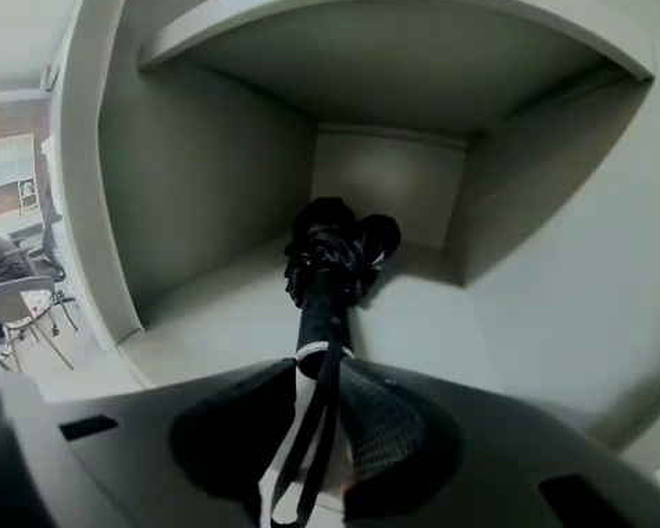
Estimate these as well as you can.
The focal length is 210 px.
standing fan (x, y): Not visible
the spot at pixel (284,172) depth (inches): 12.0
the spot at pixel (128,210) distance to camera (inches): 4.4
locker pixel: (195,185)
